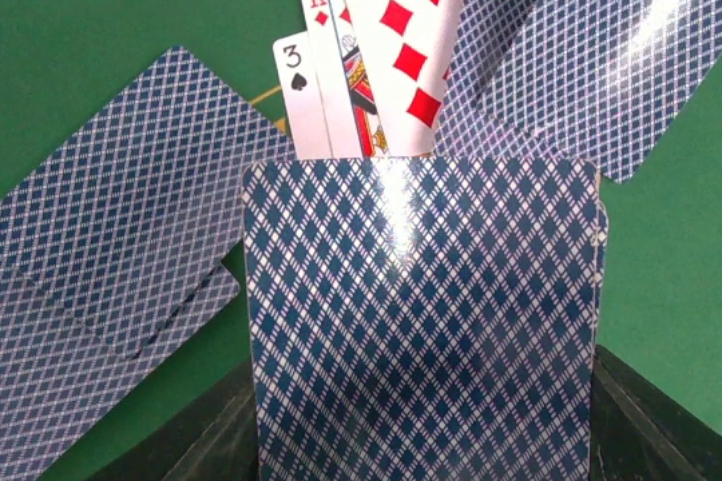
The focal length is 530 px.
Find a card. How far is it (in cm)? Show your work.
Position in the image: (292, 52)
Edge pixels: (285, 101), (319, 94)
Apparent size = √((319 − 285)² + (101 − 94)²) = 35 px
Real size ≈ 1.2 cm
Distance = focal length × real size ÷ apparent size = 530 × 1.2 ÷ 35 = 18.2 cm
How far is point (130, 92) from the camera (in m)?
0.170
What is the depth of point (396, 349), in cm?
8.1
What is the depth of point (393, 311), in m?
0.080
